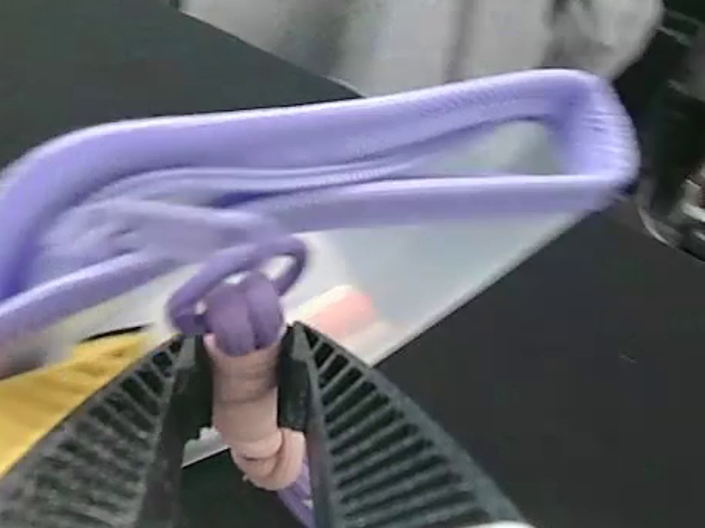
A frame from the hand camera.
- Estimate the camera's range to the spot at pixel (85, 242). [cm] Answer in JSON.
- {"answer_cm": 12}
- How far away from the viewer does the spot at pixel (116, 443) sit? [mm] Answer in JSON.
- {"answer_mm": 95}
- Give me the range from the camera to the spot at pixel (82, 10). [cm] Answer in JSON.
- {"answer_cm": 45}
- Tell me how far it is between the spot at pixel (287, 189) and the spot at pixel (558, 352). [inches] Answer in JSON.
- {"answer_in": 10}
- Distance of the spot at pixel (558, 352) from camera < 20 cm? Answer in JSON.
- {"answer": false}
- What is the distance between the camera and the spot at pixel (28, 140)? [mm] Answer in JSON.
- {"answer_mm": 361}
